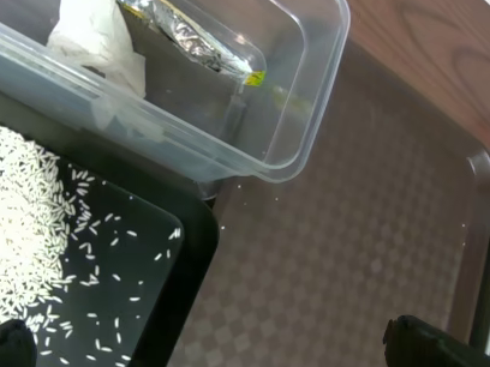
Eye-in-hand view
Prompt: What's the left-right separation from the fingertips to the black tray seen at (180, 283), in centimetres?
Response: left 2 cm

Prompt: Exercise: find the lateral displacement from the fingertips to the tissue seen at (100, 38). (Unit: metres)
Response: left 0.07 m

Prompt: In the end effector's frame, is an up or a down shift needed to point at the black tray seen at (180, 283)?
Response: down

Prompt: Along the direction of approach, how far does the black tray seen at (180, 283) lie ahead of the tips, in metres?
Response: 0.16 m

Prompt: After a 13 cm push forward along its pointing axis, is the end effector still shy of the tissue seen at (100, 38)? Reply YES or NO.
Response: YES

